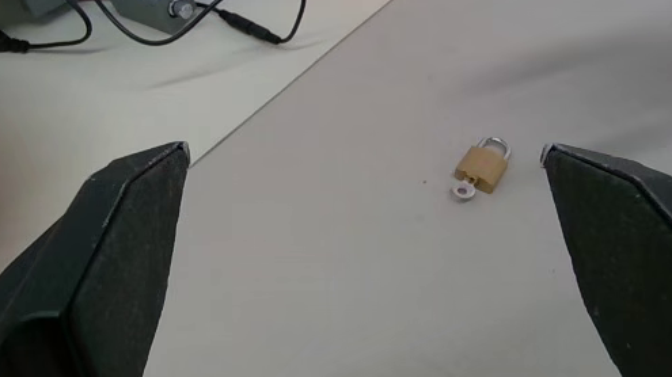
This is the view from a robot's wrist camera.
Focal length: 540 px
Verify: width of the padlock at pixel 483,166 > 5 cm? no
